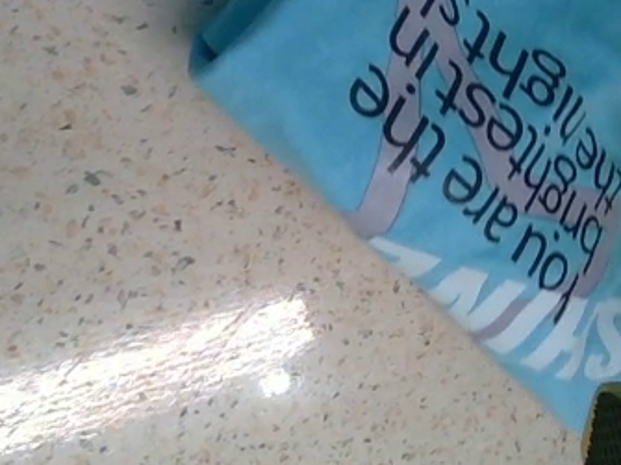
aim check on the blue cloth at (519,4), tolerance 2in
no
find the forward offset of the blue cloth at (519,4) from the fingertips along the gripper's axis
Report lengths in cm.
15.3cm
